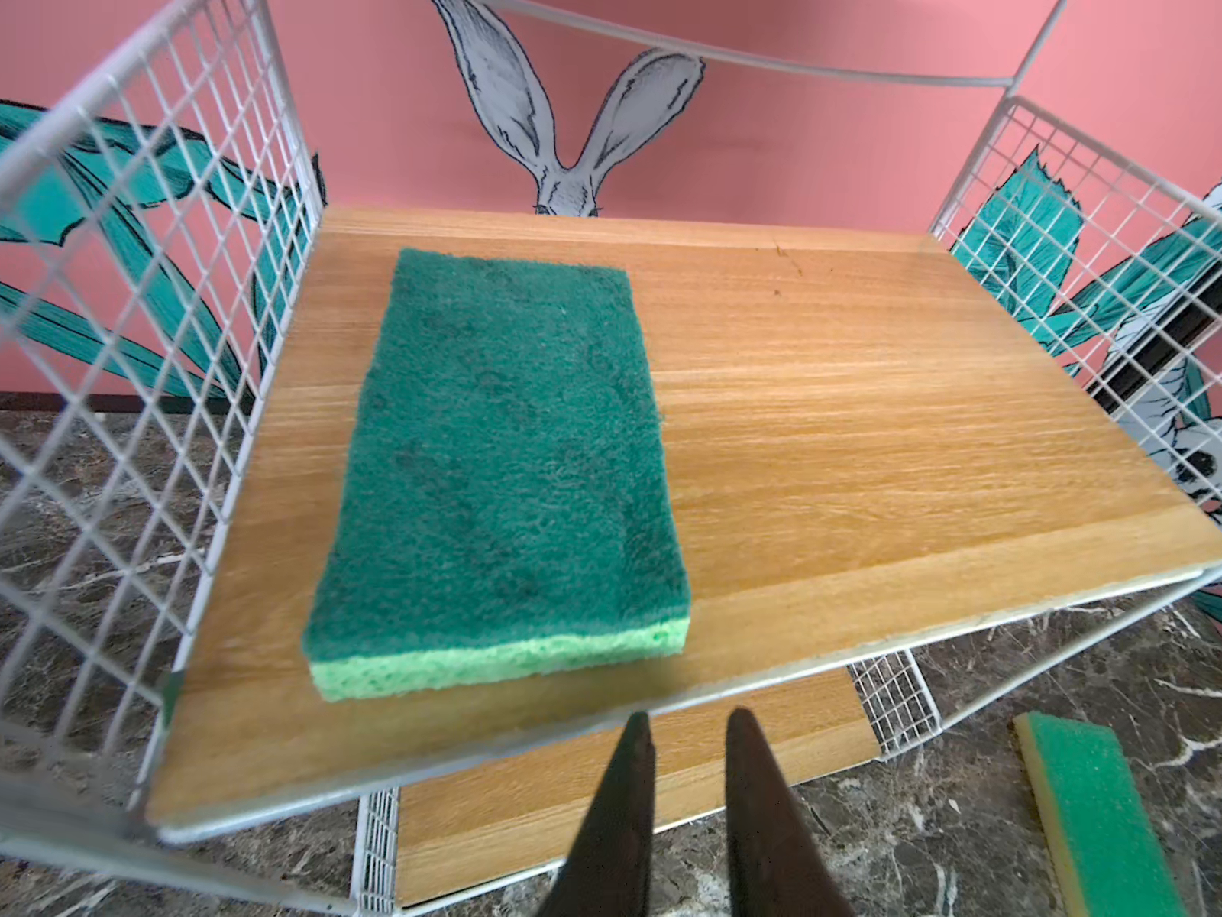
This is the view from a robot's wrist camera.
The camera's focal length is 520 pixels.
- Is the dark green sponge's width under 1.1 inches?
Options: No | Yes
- No
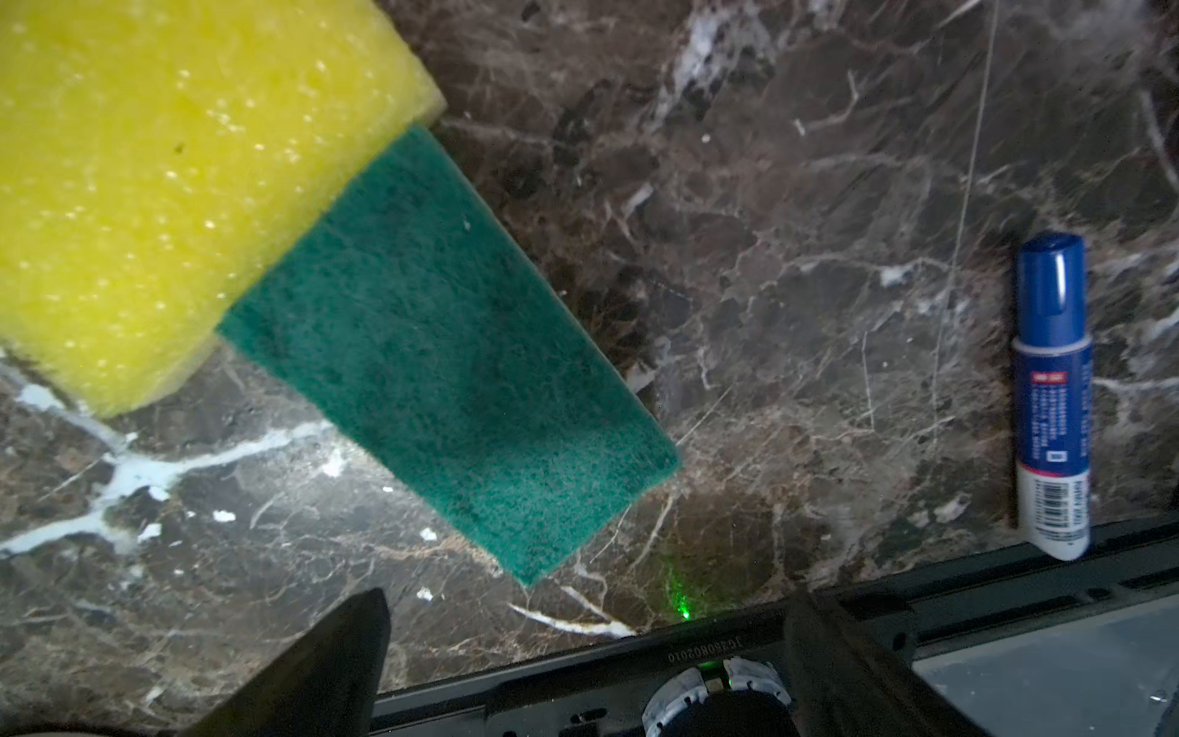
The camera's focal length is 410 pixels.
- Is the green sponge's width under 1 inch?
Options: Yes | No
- No
